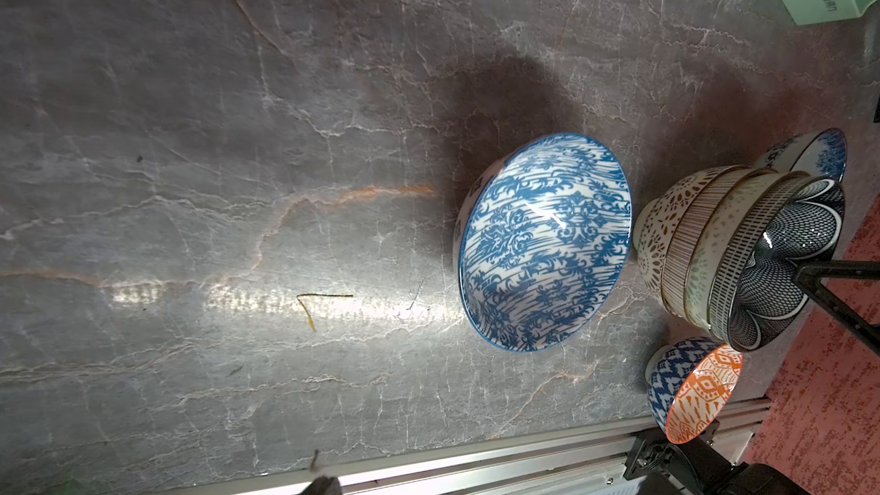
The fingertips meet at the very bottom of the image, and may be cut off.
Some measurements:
- How far forward must the end effector still travel before its fingertips come level with the blue-and-white floral ceramic bowl located at 829,152?
- approx. 11.1 inches
- What advance is still needed to bring the fingertips level with the blue-white patterned bowl located at 542,233?
- approx. 6.8 inches
- how far should the hand go to the side and up or down to be in front of the blue-and-white floral ceramic bowl located at 829,152
- right by 12.4 inches / up by 1.9 inches
- Determine the lateral and vertical displacement of the end effector required to align it with the blue-white patterned bowl located at 542,233 in the gripper's frame.
- right by 1.5 inches / up by 0.4 inches
